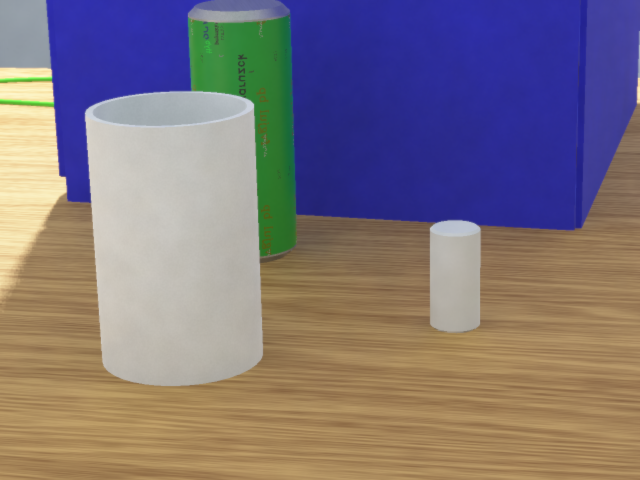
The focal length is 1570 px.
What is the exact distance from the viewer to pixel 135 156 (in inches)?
25.26

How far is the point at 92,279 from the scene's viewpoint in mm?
811

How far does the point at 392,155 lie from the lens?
2.919 feet

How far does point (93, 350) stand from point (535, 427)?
0.211 m

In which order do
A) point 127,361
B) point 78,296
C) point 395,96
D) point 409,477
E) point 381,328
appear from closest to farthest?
1. point 409,477
2. point 127,361
3. point 381,328
4. point 78,296
5. point 395,96

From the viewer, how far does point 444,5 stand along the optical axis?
85.6 centimetres

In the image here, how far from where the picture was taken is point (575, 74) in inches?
33.35

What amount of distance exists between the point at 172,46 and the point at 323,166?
0.368ft

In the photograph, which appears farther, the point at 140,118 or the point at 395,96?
the point at 395,96

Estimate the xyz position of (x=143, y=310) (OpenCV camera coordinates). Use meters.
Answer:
(-0.075, 0.030, 0.662)

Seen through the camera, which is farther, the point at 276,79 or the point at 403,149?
the point at 403,149

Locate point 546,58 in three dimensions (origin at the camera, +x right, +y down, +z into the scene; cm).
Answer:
(12.3, -9.8, 84.9)

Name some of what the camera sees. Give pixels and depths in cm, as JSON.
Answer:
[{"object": "mug", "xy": [176, 236], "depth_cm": 65.0}]

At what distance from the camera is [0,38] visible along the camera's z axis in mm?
4505

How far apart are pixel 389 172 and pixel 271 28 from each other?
0.448ft

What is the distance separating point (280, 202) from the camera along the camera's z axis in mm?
823

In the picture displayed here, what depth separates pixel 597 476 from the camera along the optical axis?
0.576 m

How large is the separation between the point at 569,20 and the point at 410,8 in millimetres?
87
